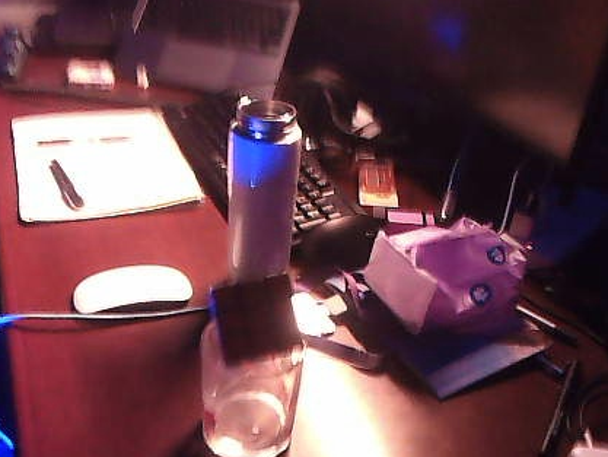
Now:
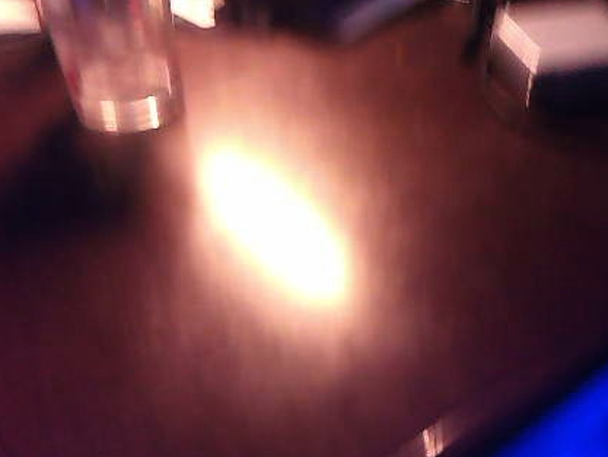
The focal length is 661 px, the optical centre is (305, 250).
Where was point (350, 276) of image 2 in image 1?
out of view
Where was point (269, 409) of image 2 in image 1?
out of view
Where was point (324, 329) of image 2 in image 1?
out of view
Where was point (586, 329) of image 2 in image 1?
out of view
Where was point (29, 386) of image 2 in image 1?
out of view
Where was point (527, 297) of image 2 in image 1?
out of view
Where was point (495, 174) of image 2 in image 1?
out of view
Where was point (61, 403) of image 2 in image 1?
out of view
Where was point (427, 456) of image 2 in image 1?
out of view
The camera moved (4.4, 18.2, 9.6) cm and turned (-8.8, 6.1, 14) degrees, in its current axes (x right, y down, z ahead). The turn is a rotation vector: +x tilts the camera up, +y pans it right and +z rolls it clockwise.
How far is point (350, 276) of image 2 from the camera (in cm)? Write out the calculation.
In image 1: out of view, so can't triangulate
Estimated depth ≈ 30.3 cm
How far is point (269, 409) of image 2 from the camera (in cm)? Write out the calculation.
In image 1: out of view, so can't triangulate
Estimated depth ≈ 24.6 cm
